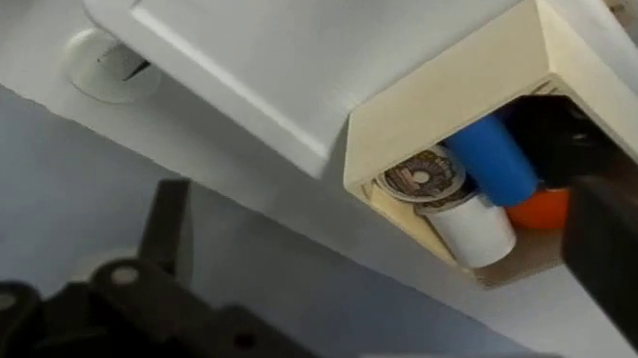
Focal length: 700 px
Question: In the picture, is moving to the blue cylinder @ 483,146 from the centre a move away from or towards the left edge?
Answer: Away from

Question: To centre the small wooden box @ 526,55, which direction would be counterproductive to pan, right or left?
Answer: Left

